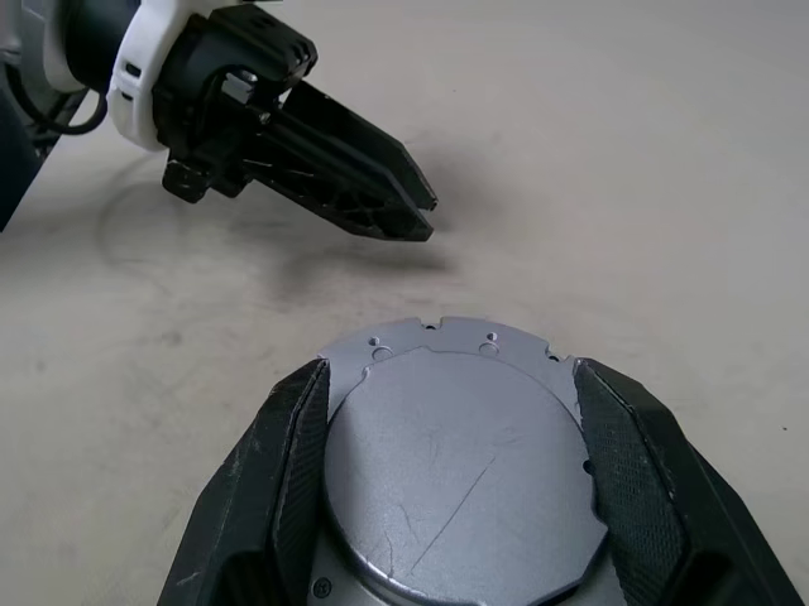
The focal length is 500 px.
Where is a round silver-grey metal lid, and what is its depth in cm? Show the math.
Pixel: (459, 486)
Edges: (324, 464), (584, 460)
Span in the image = √((584 − 324)² + (464 − 460)²) = 260 px
Real span ≈ 4.7 cm
Depth = focal length × real span / span in the image = 500 × 4.7 / 260 = 9.0 cm
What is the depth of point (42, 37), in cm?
14.9
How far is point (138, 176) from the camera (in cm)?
24.5
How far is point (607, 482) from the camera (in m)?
0.084
